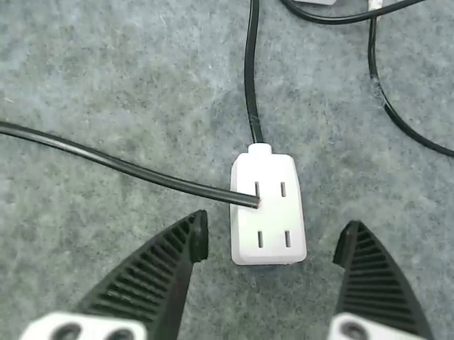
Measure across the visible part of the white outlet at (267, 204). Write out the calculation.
Real size ≈ 5.6 cm
Edges: (265, 143), (269, 264)
Apparent size = √((269 − 265)² + (264 − 143)²) = 121 px
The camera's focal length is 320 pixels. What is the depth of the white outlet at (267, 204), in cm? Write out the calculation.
Depth = focal length × real size / apparent size = 320 × 5.6 / 121 = 14.8 cm
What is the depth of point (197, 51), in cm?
17.1
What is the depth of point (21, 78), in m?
0.151
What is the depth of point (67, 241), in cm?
13.9
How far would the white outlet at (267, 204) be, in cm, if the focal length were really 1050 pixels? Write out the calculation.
Depth = focal length × real size / apparent size = 1050 × 5.6 / 121 = 48.6 cm
